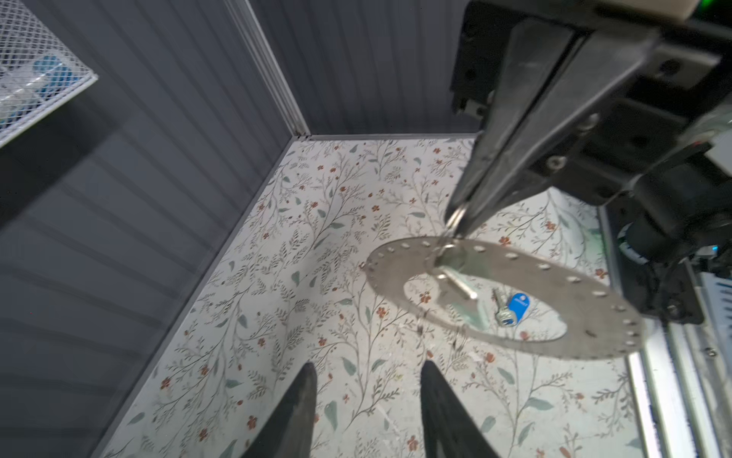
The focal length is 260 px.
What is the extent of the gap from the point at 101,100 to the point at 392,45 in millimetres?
527

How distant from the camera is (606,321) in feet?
0.373

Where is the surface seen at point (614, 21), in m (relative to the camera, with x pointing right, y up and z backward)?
(0.091, 0.071, -0.094)

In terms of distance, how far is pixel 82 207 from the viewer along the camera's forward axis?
39.2cm

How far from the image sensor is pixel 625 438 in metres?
0.280

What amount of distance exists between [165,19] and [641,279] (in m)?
0.857

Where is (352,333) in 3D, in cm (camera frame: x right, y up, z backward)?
(-2.3, -15.8, -41.7)

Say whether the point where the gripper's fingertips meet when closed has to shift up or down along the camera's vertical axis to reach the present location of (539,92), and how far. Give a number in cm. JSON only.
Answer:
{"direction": "up", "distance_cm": 9.9}

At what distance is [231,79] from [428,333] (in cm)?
66.1

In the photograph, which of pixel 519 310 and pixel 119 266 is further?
pixel 119 266

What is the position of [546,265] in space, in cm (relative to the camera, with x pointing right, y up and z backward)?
(7.1, -1.3, -10.1)

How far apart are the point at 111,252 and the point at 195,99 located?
312 mm

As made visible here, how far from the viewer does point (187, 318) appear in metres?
0.514

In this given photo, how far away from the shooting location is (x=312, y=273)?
1.634 feet

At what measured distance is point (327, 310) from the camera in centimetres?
44.8

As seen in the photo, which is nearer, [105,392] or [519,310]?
[519,310]

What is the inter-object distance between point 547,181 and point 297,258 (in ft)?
1.524

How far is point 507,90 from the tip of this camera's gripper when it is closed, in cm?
11.5

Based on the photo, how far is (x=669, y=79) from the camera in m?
0.096

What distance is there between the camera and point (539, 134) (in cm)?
9.3

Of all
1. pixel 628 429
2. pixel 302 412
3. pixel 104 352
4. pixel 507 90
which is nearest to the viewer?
pixel 302 412

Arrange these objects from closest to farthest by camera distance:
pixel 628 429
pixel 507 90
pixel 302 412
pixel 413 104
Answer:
pixel 302 412
pixel 507 90
pixel 628 429
pixel 413 104

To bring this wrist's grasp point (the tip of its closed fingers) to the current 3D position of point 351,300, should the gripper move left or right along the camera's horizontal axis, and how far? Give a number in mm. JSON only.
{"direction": "left", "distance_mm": 25}

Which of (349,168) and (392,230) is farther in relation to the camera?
(349,168)

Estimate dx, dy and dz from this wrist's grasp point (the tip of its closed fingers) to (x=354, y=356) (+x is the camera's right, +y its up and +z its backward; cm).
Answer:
(-1.7, -13.2, -30.2)

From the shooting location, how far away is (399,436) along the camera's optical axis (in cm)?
33.0

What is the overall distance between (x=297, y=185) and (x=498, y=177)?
608 millimetres
